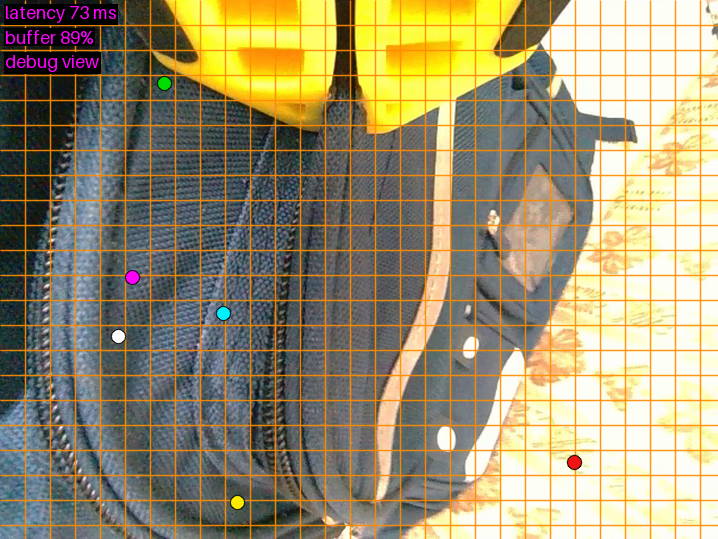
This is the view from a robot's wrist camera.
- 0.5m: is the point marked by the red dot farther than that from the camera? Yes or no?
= No
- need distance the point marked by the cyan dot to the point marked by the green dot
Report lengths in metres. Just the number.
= 0.039
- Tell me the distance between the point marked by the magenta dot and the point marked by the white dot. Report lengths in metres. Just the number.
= 0.010
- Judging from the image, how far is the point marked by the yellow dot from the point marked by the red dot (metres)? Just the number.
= 0.348
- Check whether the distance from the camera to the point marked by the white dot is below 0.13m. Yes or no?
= Yes
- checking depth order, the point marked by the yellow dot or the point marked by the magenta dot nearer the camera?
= point marked by the magenta dot
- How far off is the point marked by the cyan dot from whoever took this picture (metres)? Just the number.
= 0.077
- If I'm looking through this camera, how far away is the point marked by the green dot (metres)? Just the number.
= 0.070
